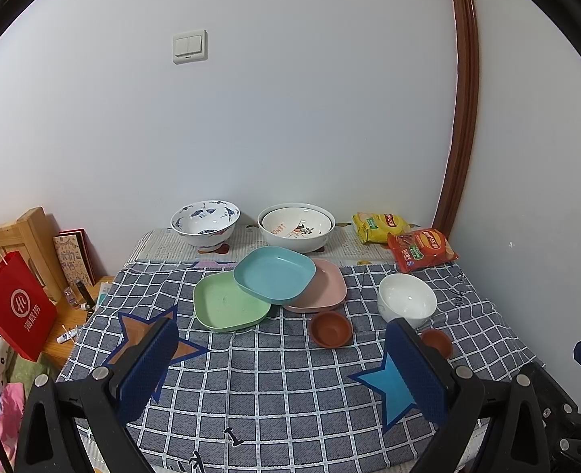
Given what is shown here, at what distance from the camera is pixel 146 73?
46.2 cm

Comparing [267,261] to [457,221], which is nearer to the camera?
[267,261]

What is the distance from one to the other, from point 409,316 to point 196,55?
0.77 m

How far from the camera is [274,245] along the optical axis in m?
0.58

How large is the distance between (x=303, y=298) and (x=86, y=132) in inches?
30.12

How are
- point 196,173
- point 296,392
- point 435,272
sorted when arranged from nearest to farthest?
1. point 296,392
2. point 435,272
3. point 196,173

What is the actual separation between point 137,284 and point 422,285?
61.6cm

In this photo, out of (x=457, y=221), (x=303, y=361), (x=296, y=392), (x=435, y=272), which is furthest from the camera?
(x=457, y=221)

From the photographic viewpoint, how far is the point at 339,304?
44.3 centimetres

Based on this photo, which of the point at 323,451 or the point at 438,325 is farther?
the point at 438,325

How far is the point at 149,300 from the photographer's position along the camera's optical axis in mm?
426

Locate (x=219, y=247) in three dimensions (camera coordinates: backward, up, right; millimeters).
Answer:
(-627, -27, -184)

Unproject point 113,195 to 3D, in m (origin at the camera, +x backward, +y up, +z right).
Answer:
(-0.621, 0.137, -0.550)

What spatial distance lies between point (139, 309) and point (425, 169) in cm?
87.2

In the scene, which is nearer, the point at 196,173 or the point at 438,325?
the point at 438,325

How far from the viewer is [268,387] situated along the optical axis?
1.047 feet

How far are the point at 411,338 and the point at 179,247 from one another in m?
0.64

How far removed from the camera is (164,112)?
21.00 inches

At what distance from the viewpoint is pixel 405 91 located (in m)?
0.57

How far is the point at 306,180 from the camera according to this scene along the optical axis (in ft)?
2.26

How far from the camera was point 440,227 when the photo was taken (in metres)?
0.78

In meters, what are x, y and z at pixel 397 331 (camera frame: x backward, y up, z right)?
(-0.095, -0.041, 0.047)

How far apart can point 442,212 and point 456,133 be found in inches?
11.08
